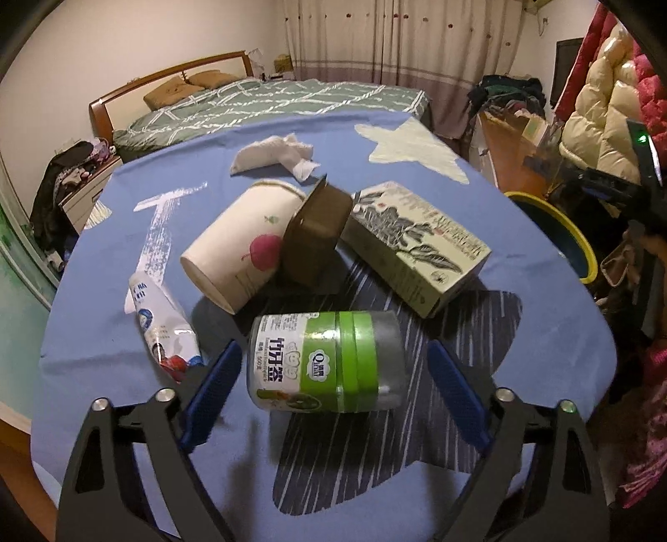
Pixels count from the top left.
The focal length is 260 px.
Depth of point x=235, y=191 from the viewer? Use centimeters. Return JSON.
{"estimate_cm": 28.2}
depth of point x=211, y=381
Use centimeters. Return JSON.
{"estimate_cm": 7.6}
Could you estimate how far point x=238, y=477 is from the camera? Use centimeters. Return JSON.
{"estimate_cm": 10.3}
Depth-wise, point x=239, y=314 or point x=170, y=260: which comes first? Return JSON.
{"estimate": "point x=239, y=314"}
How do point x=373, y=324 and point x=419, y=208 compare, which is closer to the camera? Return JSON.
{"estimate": "point x=373, y=324"}
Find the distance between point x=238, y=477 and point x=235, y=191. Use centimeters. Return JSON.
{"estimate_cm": 28.6}
